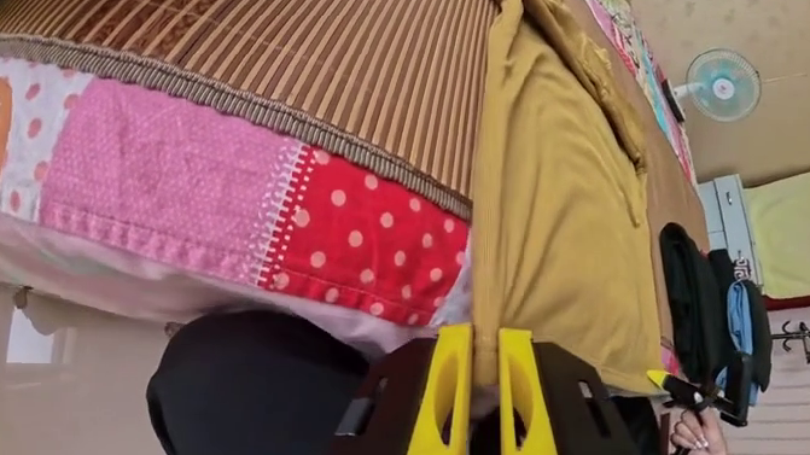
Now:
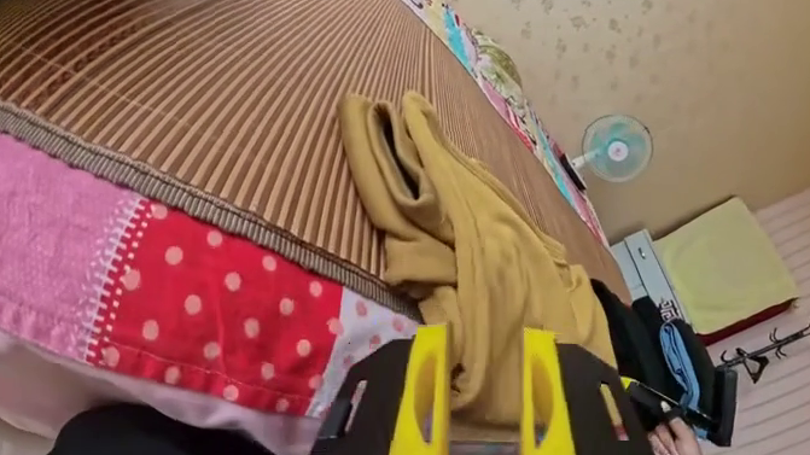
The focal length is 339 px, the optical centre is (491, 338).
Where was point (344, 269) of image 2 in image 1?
[471, 209]
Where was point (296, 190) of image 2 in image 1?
[433, 133]
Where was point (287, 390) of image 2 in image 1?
[418, 307]
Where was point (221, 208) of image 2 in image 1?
[375, 154]
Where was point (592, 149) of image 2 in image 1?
[696, 80]
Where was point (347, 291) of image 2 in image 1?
[473, 229]
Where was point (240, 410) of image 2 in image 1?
[381, 323]
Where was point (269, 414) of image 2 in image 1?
[402, 326]
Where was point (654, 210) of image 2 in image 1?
[751, 158]
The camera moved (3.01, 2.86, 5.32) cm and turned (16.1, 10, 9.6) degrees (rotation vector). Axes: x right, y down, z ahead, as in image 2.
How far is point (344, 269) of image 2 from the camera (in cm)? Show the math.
Match in image 1: (471, 209)
Lens distortion: too large to triangulate
Depth ≈ 22.6 cm
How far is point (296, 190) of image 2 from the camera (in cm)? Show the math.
Match in image 1: (433, 133)
Lens distortion: too large to triangulate
Depth ≈ 20.7 cm
